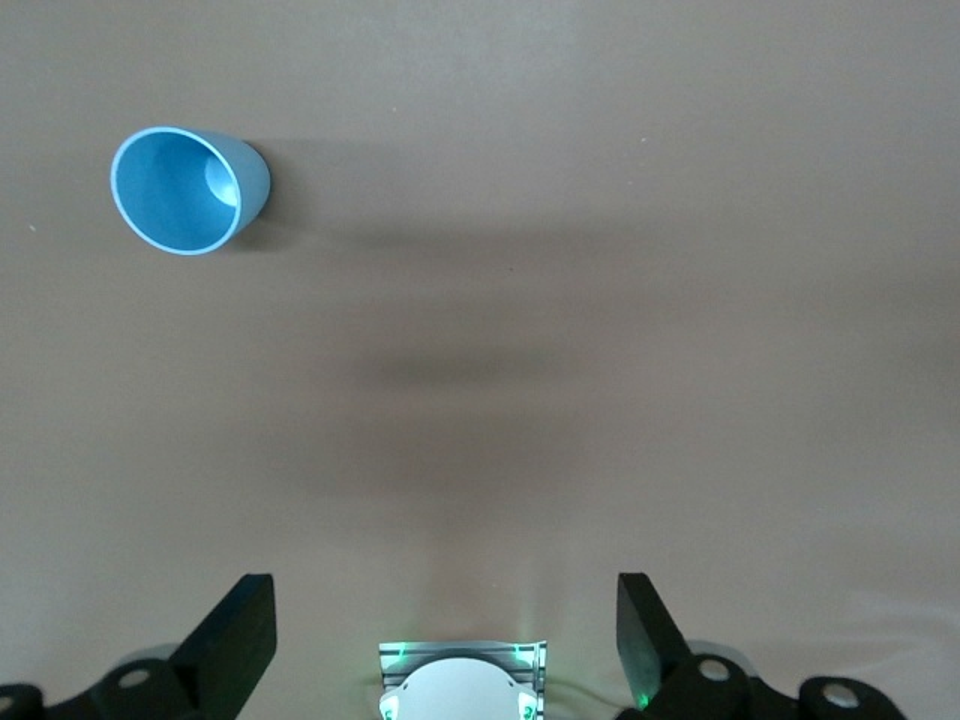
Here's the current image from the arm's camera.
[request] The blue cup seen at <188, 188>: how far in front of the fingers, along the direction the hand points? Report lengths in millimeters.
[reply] Approximately 287mm.
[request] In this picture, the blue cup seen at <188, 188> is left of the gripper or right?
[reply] Pretty sure it's left.
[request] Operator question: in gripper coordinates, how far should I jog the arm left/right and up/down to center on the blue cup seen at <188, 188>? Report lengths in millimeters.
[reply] Shift 214mm left and 172mm up.
